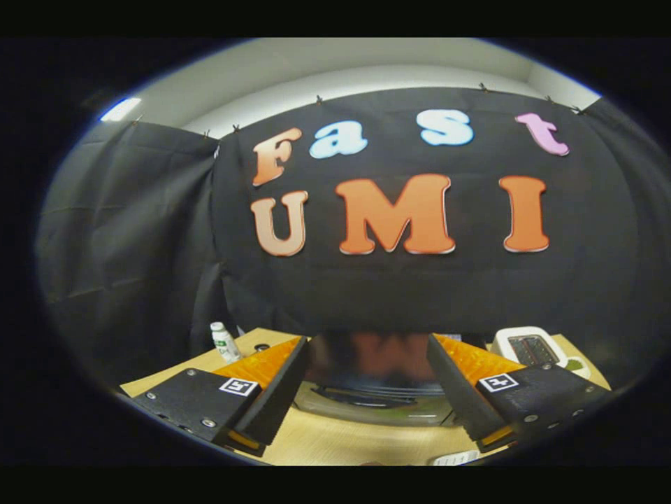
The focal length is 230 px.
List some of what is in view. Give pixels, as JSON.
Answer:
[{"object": "white toaster", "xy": [529, 348]}, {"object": "pale wooden table", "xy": [333, 437]}, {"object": "toaster oven", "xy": [372, 407]}, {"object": "small white bottle", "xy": [224, 341]}]

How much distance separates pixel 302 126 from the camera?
0.853 m

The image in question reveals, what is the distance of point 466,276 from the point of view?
0.614 metres

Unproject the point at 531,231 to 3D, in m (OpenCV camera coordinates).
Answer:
(0.594, -0.083, 0.511)

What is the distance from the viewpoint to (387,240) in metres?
0.718

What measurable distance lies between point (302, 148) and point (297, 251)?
1.607ft

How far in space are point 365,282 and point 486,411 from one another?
725 millimetres

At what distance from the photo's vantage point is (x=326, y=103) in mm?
803

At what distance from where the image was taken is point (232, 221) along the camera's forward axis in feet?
3.493

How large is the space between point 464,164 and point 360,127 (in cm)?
41.1

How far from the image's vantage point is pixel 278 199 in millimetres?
919

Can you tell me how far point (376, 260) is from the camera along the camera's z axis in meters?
0.745

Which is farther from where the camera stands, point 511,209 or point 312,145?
point 312,145

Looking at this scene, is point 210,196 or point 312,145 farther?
point 210,196

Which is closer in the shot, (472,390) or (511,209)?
(472,390)

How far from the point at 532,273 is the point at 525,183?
1.089 ft

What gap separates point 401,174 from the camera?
68.6 cm

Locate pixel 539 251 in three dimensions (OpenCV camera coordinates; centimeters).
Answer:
(62.6, -1.0, 50.1)
